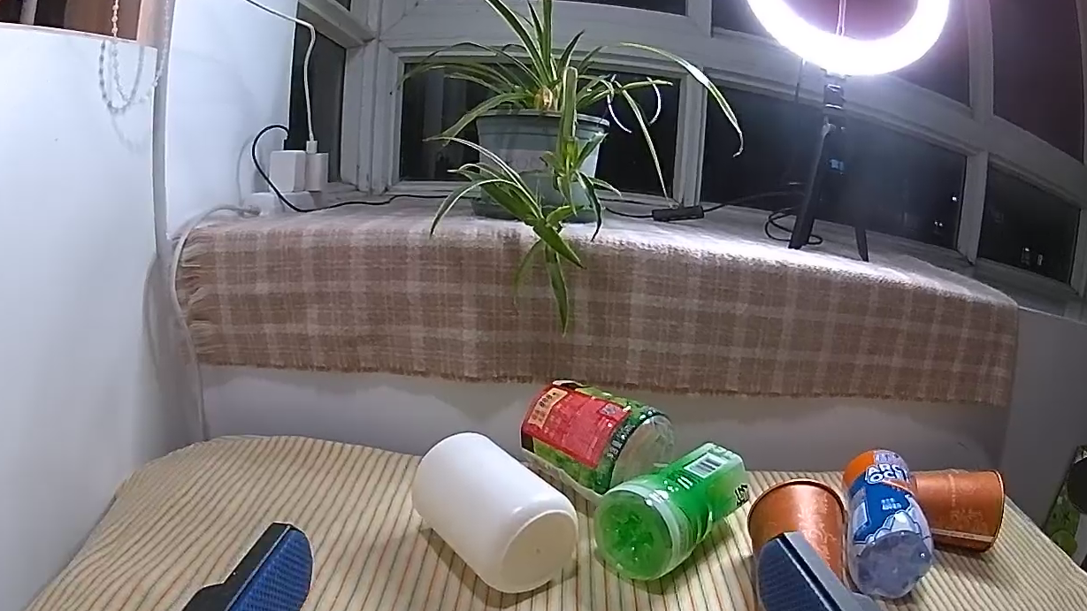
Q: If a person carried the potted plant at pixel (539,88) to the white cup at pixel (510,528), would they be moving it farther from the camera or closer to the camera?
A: closer
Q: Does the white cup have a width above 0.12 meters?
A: no
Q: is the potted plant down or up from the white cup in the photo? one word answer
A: up
